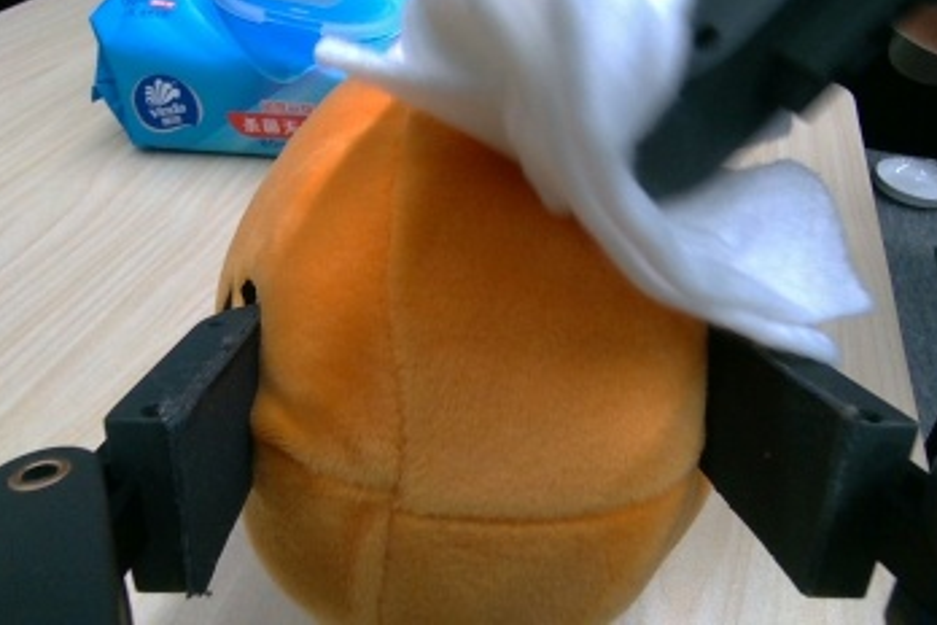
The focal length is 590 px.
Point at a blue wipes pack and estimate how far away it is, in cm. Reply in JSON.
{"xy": [211, 82], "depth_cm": 27.0}
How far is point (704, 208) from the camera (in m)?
0.074
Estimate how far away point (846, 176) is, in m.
0.293
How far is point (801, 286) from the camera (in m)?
0.076
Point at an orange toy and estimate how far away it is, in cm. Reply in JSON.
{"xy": [480, 488], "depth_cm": 7.2}
